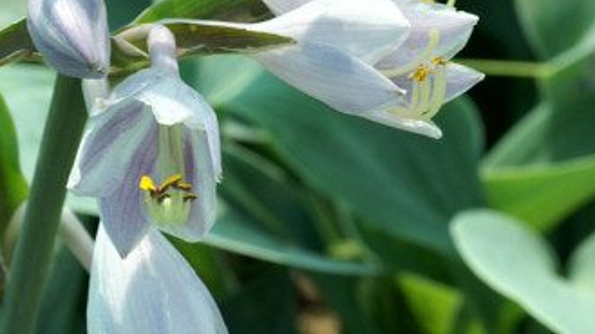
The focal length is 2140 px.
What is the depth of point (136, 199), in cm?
32.6
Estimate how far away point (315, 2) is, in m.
0.327
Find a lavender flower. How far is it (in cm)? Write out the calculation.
Location: (151, 154)
Edges: (127, 253), (161, 27)
Span in the image = sqrt((161 - 127)**2 + (253 - 27)**2) = 229 px
Real span ~ 3.5 cm
Distance from the camera = focal length * real span / span in the image = 2140 * 3.5 / 229 = 32.7 cm
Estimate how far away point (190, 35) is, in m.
0.336
